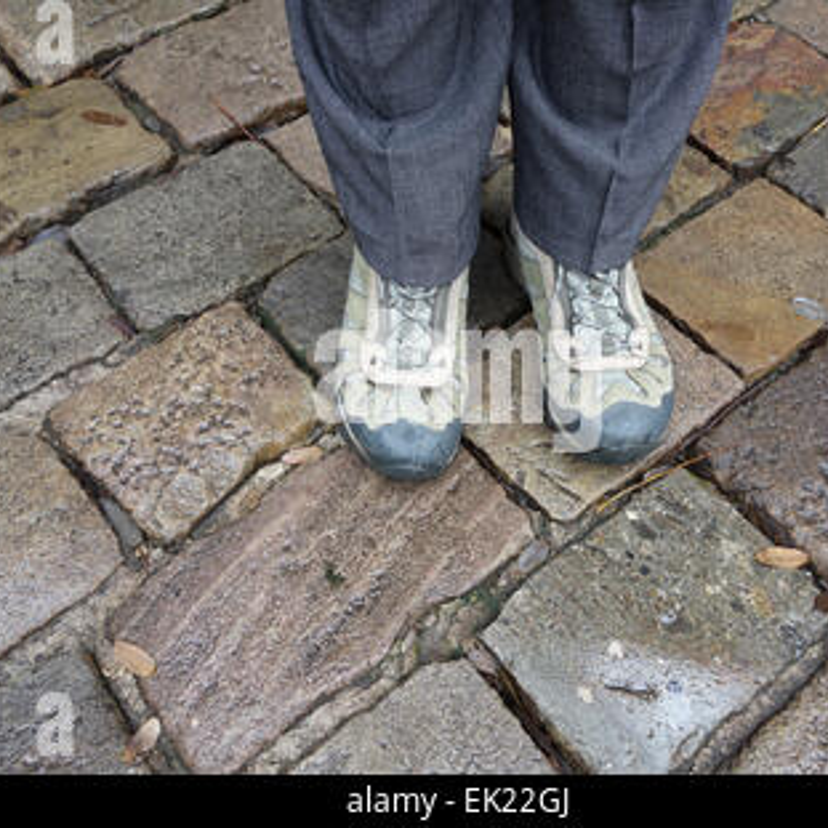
> From this photo, how wide is the dark gray stone located at [656, 632]? No need to be exact. Reply in plain English.
Side to side, the width of the dark gray stone located at [656, 632] is about 19 centimetres.
> Can you tell how far the light tan stone located at [11, 171] is from the camera? No need to be exact. Reply in plain English.
From the viewpoint of this photo, the light tan stone located at [11, 171] is 106 centimetres away.
> how far away is the weathered stone block located at [307, 595] from the camera in this shot
No need to be exact. Reply in plain English.
In this image, the depth of the weathered stone block located at [307, 595] is roughly 86 centimetres.
> Between the hiking boot located at [597, 358] and the light tan stone located at [11, 171], what's the distance? No need to be exact. Reply in plain English.
A straight line from the hiking boot located at [597, 358] to the light tan stone located at [11, 171] would be 51 centimetres long.
> If I'm looking through this camera, how far away is the hiking boot located at [597, 358]? No need to be exact. Reply in plain English.
The camera is separated from the hiking boot located at [597, 358] by 90 centimetres.
